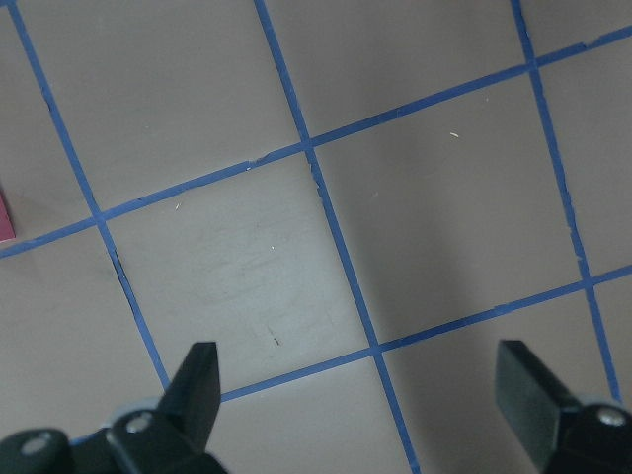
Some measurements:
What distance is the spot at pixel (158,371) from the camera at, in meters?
0.525m

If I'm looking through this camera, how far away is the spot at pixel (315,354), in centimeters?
51.8cm

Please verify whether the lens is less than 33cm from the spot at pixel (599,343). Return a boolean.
False

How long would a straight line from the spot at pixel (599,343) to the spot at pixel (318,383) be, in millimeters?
316mm

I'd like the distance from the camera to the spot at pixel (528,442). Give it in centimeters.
12.0cm

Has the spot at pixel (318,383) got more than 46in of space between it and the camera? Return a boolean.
False

